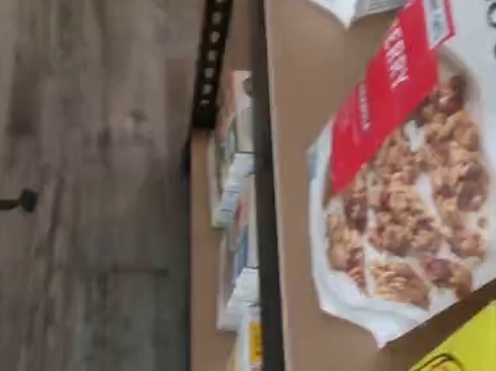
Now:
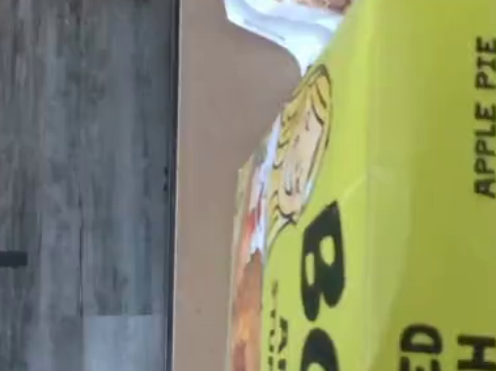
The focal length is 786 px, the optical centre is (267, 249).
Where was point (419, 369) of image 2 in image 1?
out of view
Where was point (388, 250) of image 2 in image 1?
out of view
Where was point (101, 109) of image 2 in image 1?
out of view
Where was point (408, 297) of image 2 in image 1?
out of view
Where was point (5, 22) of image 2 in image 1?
[38, 298]
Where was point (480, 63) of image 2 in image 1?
out of view
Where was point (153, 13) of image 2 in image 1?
[171, 284]
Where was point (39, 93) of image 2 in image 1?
[67, 359]
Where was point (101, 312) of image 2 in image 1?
out of view
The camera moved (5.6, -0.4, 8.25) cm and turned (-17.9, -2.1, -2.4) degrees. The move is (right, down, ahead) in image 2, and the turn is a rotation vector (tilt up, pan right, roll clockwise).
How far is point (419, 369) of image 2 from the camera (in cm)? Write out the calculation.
Match in image 1: out of view, so can't triangulate
Depth ≈ 12.7 cm
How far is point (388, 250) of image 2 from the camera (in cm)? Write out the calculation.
Match in image 1: out of view, so can't triangulate
Depth ≈ 12.9 cm
